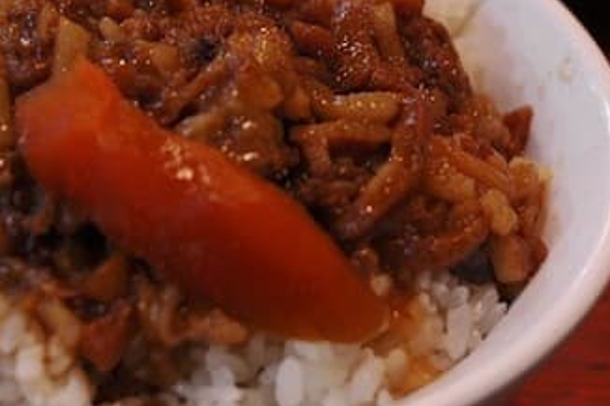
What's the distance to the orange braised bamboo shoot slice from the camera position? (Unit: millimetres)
225

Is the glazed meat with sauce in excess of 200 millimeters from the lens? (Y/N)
Y

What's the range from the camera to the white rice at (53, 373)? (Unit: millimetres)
228

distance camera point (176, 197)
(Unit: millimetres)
225

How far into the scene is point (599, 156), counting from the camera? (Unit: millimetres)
250

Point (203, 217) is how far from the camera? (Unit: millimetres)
225

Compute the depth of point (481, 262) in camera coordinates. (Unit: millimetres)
251

